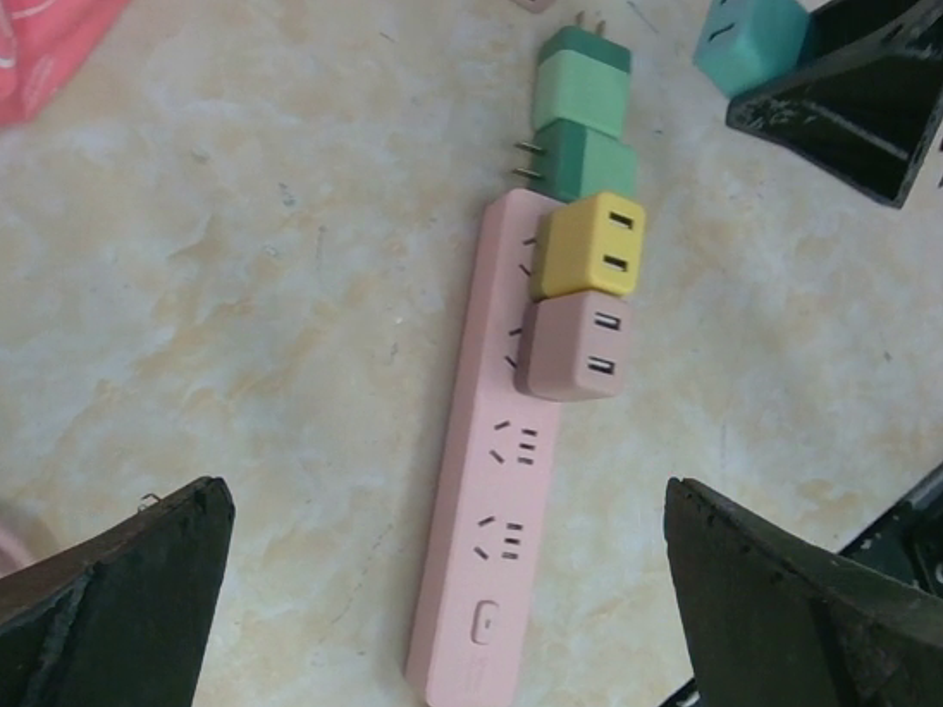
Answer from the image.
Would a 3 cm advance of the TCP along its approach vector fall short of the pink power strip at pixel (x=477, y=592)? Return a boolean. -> true
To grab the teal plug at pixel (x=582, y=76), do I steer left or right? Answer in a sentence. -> I'd say right.
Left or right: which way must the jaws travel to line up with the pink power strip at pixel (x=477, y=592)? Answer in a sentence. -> I'm going with right.
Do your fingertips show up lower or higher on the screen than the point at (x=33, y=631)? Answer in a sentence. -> The fingertips are higher in the image.
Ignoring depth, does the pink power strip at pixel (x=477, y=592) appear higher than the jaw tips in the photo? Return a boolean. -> False.
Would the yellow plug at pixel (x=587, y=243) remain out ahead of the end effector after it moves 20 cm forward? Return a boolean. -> false
